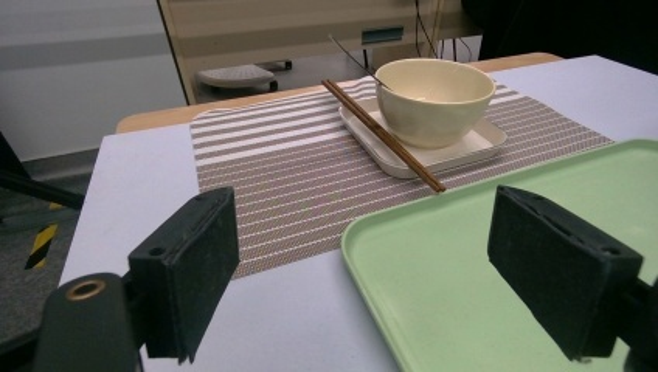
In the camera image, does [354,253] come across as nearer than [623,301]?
No

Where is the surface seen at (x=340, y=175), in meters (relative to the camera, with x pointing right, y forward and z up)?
(0.011, 0.330, 0.010)

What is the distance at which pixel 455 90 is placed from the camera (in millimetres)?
386

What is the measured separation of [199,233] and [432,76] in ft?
1.241

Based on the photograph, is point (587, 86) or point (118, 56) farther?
point (118, 56)

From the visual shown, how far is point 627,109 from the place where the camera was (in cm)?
44.4

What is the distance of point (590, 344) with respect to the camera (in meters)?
0.066

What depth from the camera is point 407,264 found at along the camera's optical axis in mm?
244

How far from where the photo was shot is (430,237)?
0.863 ft

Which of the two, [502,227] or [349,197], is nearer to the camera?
[502,227]

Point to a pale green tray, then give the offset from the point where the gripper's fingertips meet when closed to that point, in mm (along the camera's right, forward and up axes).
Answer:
(373,256), offset (23, 136, -45)

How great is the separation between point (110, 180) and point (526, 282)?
1.177 feet

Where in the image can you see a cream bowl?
[433,96]

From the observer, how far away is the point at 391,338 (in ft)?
0.660

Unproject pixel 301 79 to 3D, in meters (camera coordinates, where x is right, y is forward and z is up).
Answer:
(-0.168, 2.020, 0.638)

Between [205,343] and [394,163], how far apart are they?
0.755ft

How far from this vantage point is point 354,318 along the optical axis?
0.214 m

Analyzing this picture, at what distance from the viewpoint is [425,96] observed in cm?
40.0

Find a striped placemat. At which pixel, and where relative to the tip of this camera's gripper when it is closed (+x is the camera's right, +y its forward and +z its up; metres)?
(280, 169), offset (-0.059, 0.224, 0.024)

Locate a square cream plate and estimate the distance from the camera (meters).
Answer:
(474, 146), 0.363 meters

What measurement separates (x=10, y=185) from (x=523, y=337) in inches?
54.68
